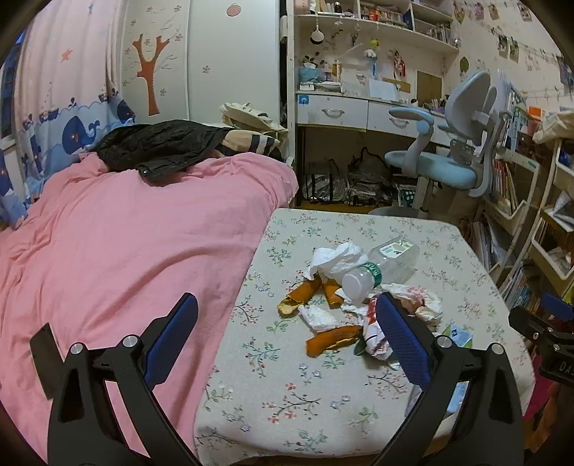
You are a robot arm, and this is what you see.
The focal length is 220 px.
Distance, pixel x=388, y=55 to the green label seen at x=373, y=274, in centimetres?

roughly 184.2 cm

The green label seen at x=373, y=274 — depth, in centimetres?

roughly 28.8 cm

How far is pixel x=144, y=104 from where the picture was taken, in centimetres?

roughly 109.1 cm

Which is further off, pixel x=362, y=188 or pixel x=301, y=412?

pixel x=362, y=188

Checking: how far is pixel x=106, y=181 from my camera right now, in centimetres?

roughly 55.3 cm

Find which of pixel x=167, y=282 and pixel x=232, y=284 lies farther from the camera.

pixel x=232, y=284

